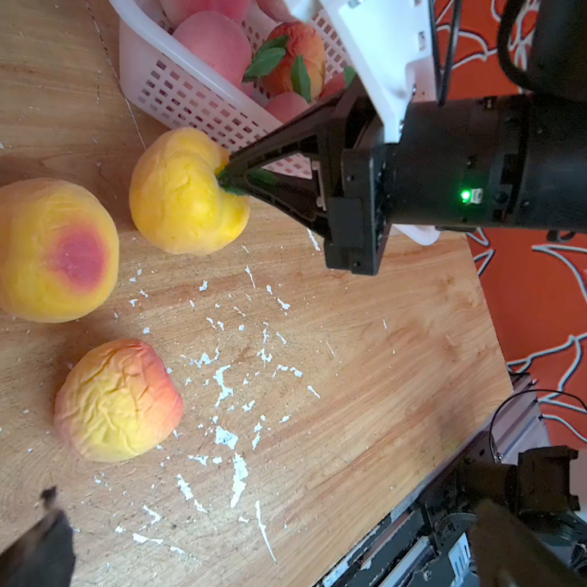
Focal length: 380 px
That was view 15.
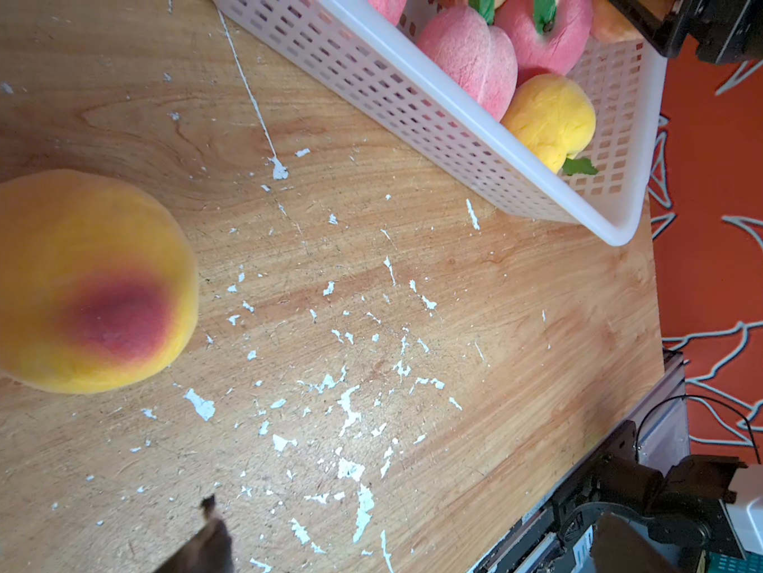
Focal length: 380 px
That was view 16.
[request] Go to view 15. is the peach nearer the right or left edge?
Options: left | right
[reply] left
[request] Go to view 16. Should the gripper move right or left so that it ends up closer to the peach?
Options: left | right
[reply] left
